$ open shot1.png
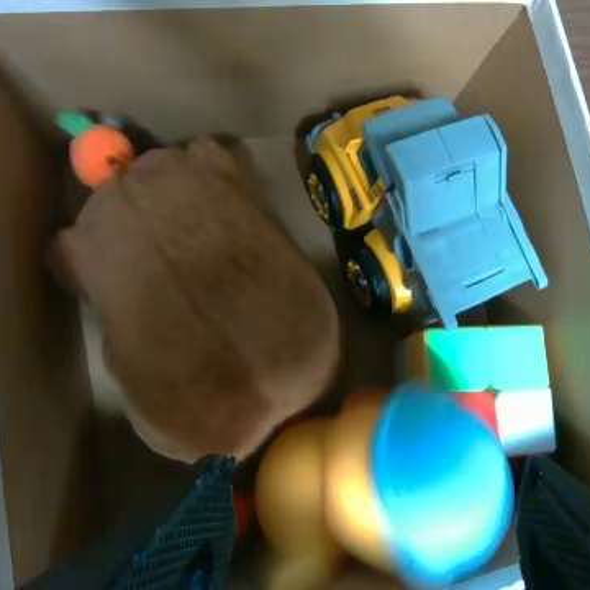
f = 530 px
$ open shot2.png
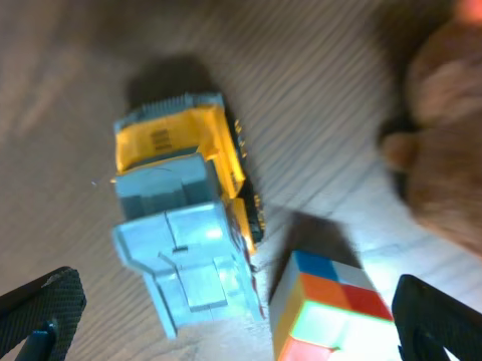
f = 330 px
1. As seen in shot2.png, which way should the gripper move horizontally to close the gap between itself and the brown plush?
Right.
